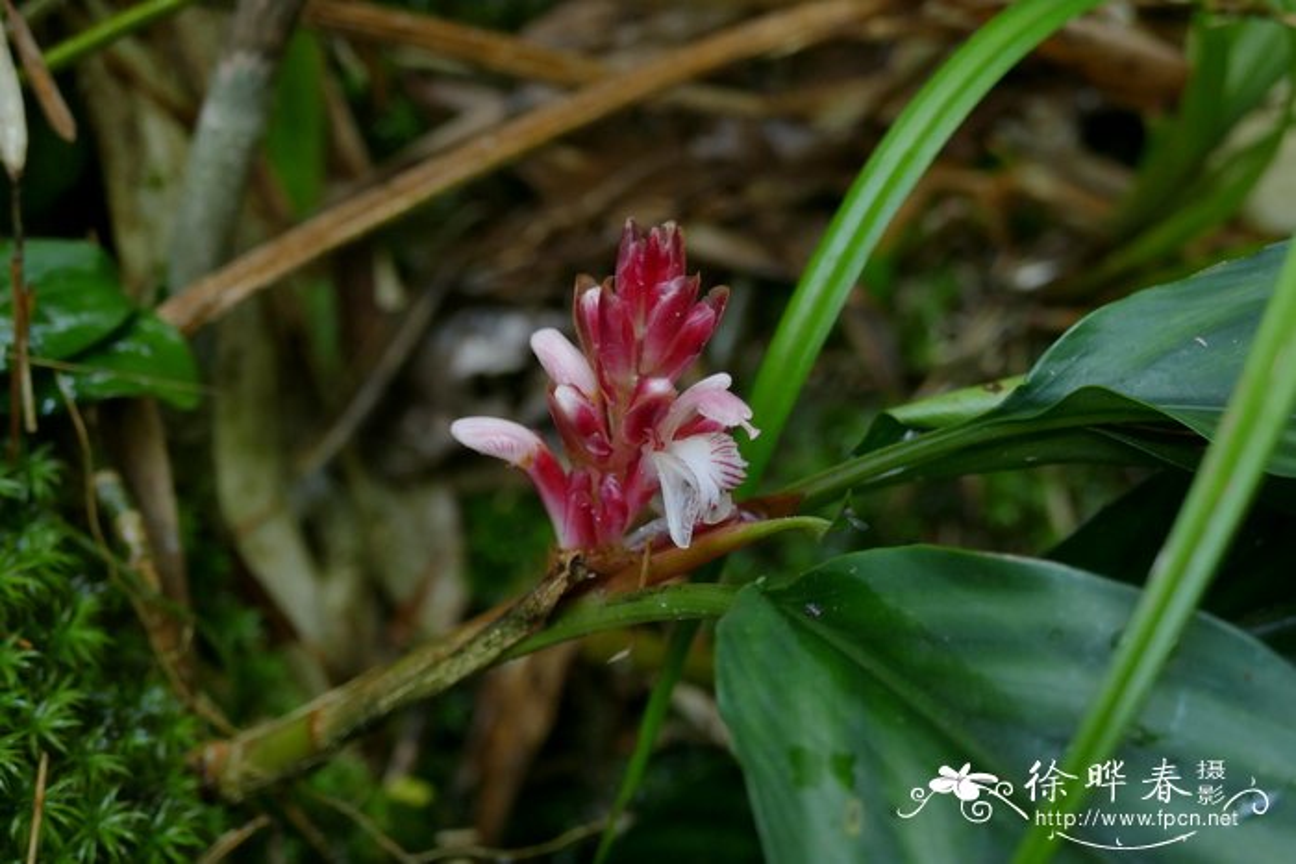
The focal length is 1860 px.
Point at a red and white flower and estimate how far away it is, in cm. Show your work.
Position in the image: (632, 404)
Edge pixels: (606, 544), (669, 222)
Size in pixels = √((669 − 606)² + (544 − 222)²) = 328 px
Actual size ≈ 4.4 cm
Depth = focal length × actual size ÷ size in pixels = 1860 × 4.4 ÷ 328 = 25.0 cm
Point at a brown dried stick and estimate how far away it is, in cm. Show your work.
Position in the image: (378, 694)
Edge pixels: (211, 783), (589, 576)
Size in pixels = √((589 − 211)² + (783 − 576)²) = 431 px
Actual size ≈ 6.4 cm
Depth = focal length × actual size ÷ size in pixels = 1860 × 6.4 ÷ 431 = 27.6 cm
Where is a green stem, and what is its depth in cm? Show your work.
Position in the image: (630, 613)
Edge pixels: (500, 657), (737, 591)
Size in pixels = √((737 − 500)² + (657 − 591)²) = 246 px
Actual size ≈ 3.3 cm
Depth = focal length × actual size ÷ size in pixels = 1860 × 3.3 ÷ 246 = 25.0 cm
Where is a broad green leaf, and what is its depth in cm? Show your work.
Position in the image: (1161, 352)
Edge pixels: (987, 415), (1258, 322)
Size in pixels = √((1258 − 987)² + (415 − 322)²) = 287 px
Actual size ≈ 3.8 cm
Depth = focal length × actual size ÷ size in pixels = 1860 × 3.8 ÷ 287 = 24.6 cm
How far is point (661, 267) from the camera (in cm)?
24.3
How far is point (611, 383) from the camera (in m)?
0.25
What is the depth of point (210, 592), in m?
0.34
